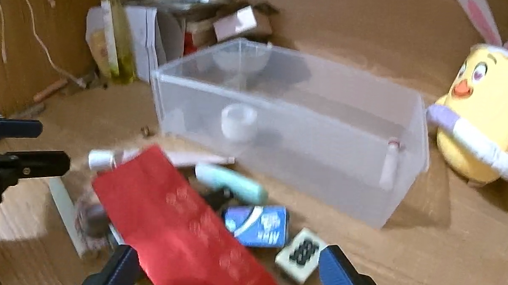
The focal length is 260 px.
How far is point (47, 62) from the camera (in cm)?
38.7
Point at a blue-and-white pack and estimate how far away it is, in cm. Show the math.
Pixel: (256, 225)
Opposite edges: (255, 205), (255, 248)
Size in pixels = 248 - 205 = 43 px
Actual size ≈ 3.1 cm
Depth = focal length · actual size / size in pixels = 260 · 3.1 / 43 = 18.7 cm
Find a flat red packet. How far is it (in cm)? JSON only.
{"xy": [186, 251], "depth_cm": 14.1}
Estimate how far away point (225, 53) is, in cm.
31.7
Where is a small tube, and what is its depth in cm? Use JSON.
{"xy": [388, 164], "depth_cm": 15.4}
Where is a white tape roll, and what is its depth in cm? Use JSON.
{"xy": [238, 121], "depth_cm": 22.0}
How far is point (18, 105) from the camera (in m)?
0.37
